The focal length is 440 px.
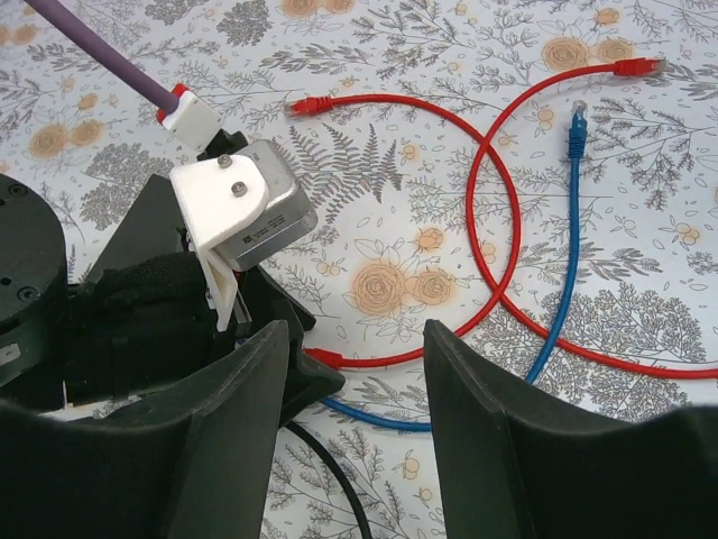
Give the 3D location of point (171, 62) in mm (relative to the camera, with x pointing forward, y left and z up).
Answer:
(445, 192, 216)

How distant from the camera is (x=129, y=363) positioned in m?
0.195

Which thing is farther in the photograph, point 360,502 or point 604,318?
point 604,318

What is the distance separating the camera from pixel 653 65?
35.7 centimetres

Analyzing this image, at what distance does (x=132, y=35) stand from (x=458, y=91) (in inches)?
13.82

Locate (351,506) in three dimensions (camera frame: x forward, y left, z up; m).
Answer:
(0.295, 0.005, -0.157)

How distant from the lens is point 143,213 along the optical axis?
0.361 m

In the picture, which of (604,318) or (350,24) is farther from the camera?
(350,24)

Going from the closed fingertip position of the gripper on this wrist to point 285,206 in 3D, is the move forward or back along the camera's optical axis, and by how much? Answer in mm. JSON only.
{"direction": "forward", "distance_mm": 23}

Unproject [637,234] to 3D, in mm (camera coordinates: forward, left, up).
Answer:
(326, -208, 30)

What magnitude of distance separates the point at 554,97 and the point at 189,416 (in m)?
0.397

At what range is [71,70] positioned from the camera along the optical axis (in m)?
0.462

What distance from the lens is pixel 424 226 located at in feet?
1.152

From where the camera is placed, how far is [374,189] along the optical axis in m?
0.367

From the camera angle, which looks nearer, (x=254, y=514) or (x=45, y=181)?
(x=254, y=514)

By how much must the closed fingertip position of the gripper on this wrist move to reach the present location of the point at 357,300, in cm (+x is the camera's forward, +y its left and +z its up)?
(19.1, 0.0, -0.1)

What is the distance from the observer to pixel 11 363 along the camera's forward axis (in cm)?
14.7

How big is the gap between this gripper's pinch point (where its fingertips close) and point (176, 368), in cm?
10.7

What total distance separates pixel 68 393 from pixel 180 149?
28.0 centimetres

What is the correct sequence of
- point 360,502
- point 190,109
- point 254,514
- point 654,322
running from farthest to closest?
point 654,322 > point 360,502 > point 190,109 > point 254,514

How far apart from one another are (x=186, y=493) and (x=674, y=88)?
450 mm

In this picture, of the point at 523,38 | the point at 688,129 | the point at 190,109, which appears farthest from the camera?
the point at 523,38

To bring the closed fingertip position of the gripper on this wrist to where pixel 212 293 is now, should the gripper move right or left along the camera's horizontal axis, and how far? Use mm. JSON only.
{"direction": "left", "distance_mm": 63}

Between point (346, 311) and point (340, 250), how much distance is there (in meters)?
0.050

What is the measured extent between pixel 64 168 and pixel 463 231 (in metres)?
0.380

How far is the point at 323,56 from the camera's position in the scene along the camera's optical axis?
41.9cm

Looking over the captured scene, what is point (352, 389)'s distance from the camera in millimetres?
320
